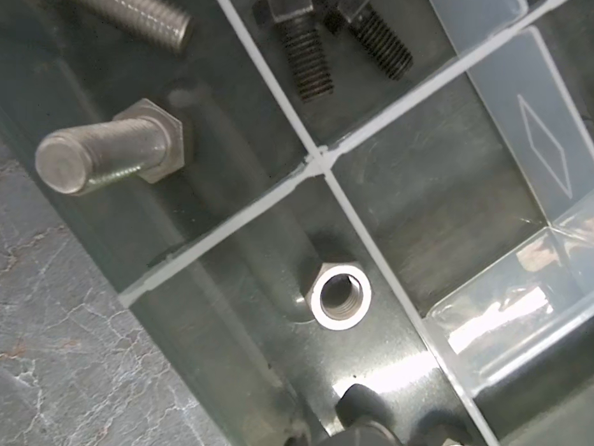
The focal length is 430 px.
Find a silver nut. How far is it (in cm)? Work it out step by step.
Location: (340, 291)
Endpoints: (324, 327), (356, 264)
Apparent size = √((356 - 324)² + (327 - 264)²) = 71 px
Real size ≈ 2.4 cm
Depth = focal length · real size / apparent size = 430 · 2.4 / 71 = 14.5 cm
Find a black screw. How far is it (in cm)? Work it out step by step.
Location: (352, 14)
Endpoints: (339, 0), (412, 63)
Apparent size = √((412 - 339)² + (63 - 0)²) = 96 px
Real size ≈ 3.2 cm
Depth = focal length · real size / apparent size = 430 · 3.2 / 96 = 14.3 cm
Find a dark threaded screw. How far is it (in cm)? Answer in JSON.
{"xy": [293, 6], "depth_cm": 13.3}
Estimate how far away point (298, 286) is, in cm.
16.4
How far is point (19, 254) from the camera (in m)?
0.152
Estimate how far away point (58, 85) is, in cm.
14.1
